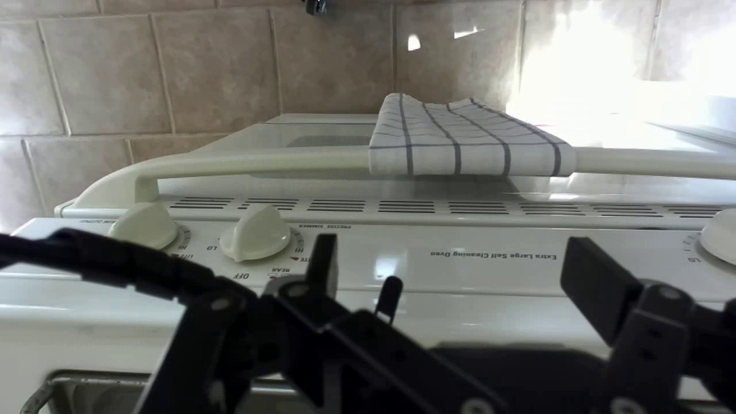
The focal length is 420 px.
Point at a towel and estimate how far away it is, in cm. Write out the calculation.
Pixel: (458, 137)
Opposite edges: (373, 133), (555, 136)
Size in the image = √((555 − 373)² + (136 − 133)²) = 182 px
True size ≈ 15.8 cm
Distance = focal length × true size / size in the image = 420 × 15.8 / 182 = 36.5 cm
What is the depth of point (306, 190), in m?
0.398
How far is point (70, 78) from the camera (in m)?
1.167
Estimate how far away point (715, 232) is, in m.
0.298
